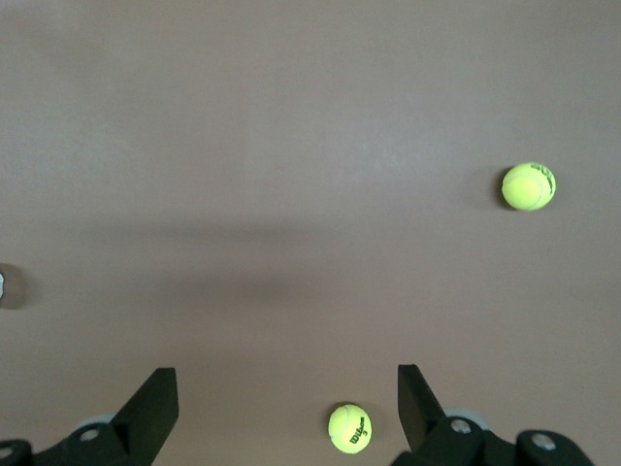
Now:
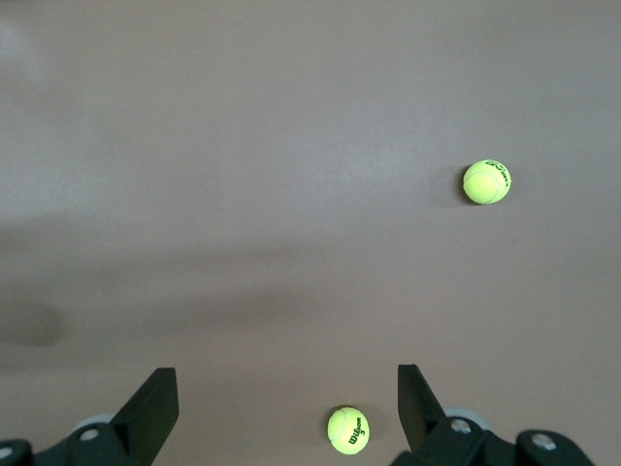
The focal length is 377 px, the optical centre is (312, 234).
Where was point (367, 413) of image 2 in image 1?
[371, 412]
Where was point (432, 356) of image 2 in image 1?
[445, 363]
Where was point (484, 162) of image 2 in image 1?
[529, 165]
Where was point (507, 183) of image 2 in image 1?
[552, 191]
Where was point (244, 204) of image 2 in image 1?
[266, 183]
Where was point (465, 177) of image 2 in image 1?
[505, 179]
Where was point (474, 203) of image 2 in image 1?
[512, 208]
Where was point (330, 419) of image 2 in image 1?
[332, 416]
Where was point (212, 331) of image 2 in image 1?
[219, 311]
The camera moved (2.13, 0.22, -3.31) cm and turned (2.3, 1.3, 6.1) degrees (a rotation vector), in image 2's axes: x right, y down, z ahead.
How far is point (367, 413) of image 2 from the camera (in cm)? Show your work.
In image 1: (371, 412)
Lens distortion: small
With the camera's turn undone = (371, 412) rotated by (-2.3, -1.3, -6.1) degrees = (383, 423)
Disparity in x = 383 − 367 = 16 px
Pixels from centre = 383 − 312 = 71 px
Depth = (focal length × move right − pixels from centre × move ahead) / disparity = (377 × 2.13 − 71 × (-3.31)) / 16 = (803.01 − (-235.01)) / 16 = 1038.02 / 16 = 64.9 cm
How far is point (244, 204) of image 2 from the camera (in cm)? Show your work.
In image 1: (266, 183)
Lens distortion: small
With the camera's turn undone = (266, 183) rotated by (-2.3, -1.3, -6.1) degrees = (253, 204)
Disparity in x = 253 − 244 = 9 px, too small to triangulate
Depth ≈ 60.7 cm
